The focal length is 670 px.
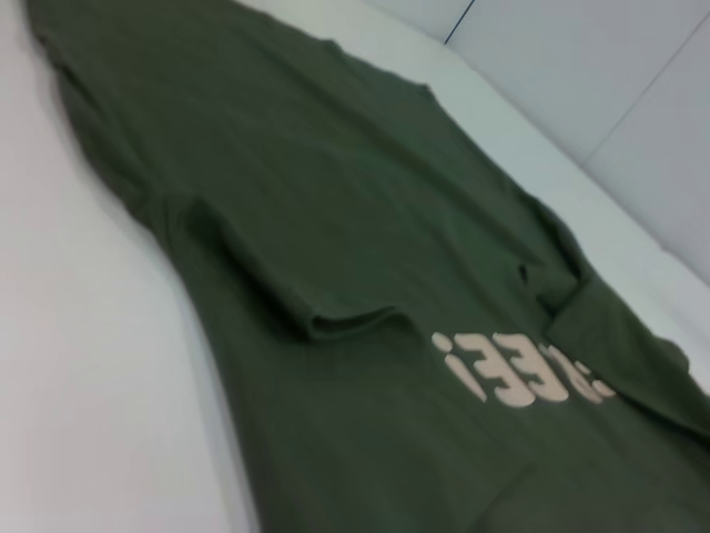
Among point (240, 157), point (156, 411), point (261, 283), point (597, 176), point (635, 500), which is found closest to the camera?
point (156, 411)

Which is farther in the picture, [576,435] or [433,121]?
[433,121]

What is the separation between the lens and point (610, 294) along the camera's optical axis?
0.487 meters

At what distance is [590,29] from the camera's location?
1082 mm

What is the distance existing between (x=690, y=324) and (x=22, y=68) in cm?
65.7

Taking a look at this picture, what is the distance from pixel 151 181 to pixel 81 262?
7.6 cm

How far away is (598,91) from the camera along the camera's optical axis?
3.476 feet

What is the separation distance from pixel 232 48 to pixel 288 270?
306mm

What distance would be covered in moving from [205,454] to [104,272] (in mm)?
93

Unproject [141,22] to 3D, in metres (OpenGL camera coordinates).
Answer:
(-0.155, 0.187, -0.514)

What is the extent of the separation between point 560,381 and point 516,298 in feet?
0.266

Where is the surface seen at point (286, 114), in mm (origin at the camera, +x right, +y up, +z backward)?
(-48, 123, -533)

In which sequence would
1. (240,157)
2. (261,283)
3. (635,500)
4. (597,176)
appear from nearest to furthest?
(261,283), (635,500), (240,157), (597,176)

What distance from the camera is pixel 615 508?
35.0 cm

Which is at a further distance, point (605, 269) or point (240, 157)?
point (605, 269)

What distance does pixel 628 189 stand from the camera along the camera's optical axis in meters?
1.007

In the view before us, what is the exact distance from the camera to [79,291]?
0.874ft

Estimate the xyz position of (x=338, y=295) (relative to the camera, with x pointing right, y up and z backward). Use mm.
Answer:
(-5, -13, -363)

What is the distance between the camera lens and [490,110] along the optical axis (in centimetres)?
103.5

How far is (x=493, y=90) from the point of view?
1.185 m

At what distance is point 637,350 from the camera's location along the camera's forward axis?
478 mm

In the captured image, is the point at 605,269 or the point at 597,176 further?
the point at 597,176
